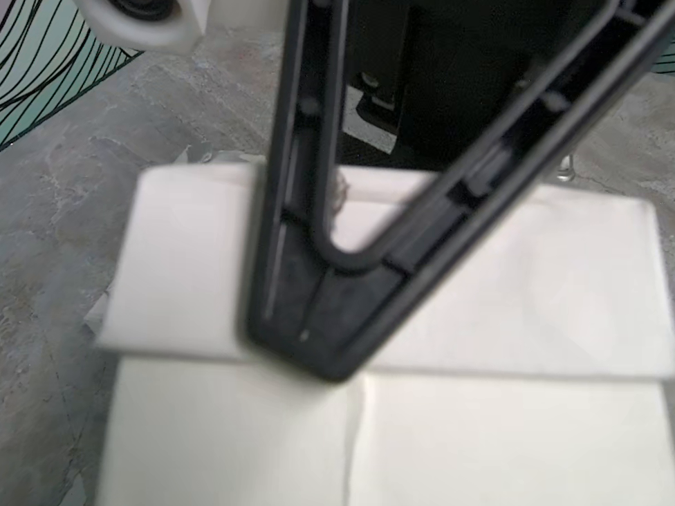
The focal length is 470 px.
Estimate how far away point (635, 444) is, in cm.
6.1
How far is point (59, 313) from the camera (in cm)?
33.7
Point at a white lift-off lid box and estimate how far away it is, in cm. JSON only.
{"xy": [481, 467], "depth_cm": 6.0}
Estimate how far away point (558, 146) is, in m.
0.07
